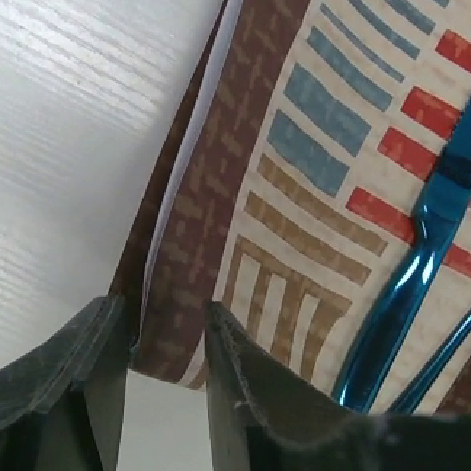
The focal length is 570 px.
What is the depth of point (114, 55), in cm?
19.6
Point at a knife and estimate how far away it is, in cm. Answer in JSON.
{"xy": [444, 199], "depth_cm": 21.5}
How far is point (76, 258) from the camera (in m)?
0.209
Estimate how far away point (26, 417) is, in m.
0.073
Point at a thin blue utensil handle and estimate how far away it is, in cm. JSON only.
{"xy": [375, 345], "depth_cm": 22.5}
